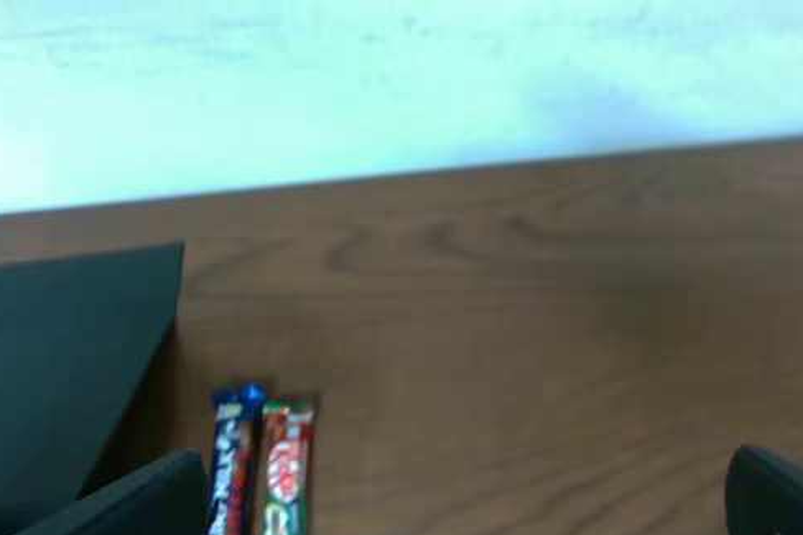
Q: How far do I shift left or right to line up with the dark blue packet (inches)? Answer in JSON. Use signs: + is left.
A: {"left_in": 6.7}
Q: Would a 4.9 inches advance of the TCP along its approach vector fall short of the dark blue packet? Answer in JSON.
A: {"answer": true}
